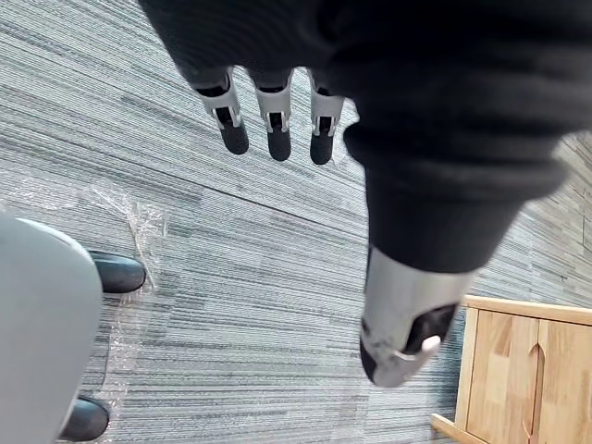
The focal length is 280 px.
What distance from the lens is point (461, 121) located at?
1.75 inches

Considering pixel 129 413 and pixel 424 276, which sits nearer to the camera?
pixel 424 276

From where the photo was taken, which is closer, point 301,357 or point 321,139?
point 321,139

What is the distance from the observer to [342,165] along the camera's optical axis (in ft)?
2.486

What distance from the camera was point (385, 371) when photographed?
0.083 meters

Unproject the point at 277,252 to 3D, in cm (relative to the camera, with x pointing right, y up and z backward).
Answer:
(-5.9, -5.2, -63.6)

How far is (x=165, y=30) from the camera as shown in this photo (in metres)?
0.070

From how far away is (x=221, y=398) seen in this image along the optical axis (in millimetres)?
551

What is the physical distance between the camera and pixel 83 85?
48.3 centimetres

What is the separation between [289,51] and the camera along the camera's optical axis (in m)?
0.061

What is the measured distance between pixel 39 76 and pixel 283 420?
2.609 feet

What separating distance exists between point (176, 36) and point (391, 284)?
0.081 meters

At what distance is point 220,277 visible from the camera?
567 mm

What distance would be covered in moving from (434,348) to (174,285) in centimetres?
53.3

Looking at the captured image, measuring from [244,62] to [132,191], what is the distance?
52.7 cm

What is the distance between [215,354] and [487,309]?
0.740m

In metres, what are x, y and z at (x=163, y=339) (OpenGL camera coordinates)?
(-0.257, -0.203, -0.509)

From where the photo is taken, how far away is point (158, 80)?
543mm

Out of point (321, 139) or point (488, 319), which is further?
point (488, 319)

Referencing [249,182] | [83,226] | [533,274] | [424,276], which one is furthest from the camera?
[533,274]

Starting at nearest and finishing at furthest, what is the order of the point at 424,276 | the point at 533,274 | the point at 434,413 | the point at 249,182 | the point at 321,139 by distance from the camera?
the point at 424,276 → the point at 321,139 → the point at 249,182 → the point at 434,413 → the point at 533,274

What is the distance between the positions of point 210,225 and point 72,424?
0.380 meters

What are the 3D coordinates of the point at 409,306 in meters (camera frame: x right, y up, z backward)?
(0.026, -0.019, -0.069)
